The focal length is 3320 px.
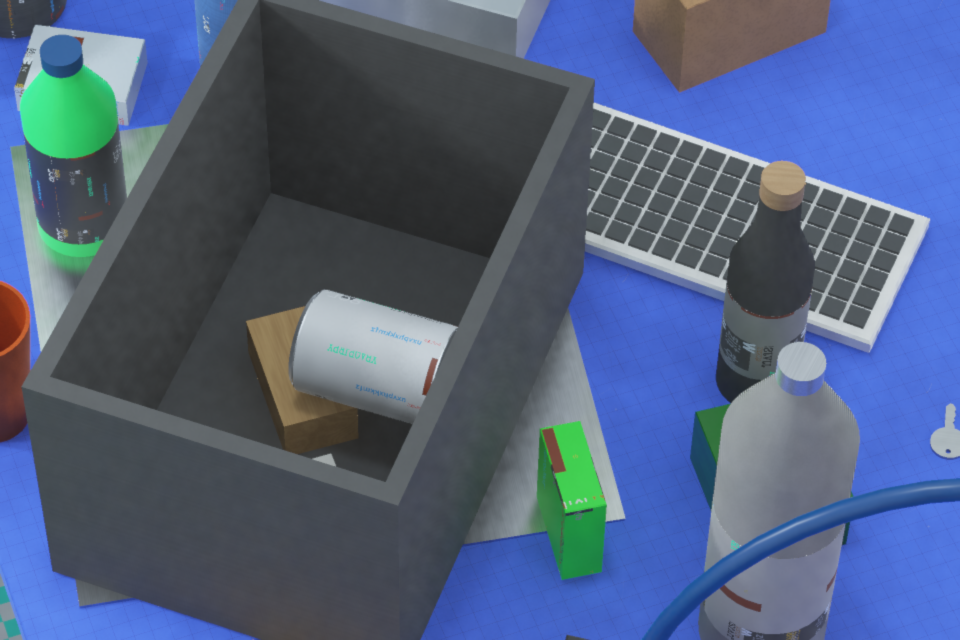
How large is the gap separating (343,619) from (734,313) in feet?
1.172

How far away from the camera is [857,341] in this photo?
7.972ft

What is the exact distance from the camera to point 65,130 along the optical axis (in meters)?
2.371

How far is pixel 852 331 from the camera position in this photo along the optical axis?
243.1 centimetres

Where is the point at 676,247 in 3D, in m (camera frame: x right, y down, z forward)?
(0.146, -0.054, 2.472)

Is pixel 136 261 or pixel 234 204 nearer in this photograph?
pixel 136 261

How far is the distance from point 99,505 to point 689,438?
442 mm

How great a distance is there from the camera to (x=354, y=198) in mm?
2485

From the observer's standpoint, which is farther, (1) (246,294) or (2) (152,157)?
(1) (246,294)

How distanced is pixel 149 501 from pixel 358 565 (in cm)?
14.8

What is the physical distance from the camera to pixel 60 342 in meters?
2.160

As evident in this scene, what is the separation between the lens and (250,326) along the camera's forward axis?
2393 mm

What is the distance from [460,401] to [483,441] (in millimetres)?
120

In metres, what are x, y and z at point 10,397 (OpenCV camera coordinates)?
(-0.331, 0.055, 2.339)

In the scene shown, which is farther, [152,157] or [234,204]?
[234,204]

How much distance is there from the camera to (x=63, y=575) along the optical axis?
231.6 cm

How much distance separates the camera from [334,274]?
2.471 metres
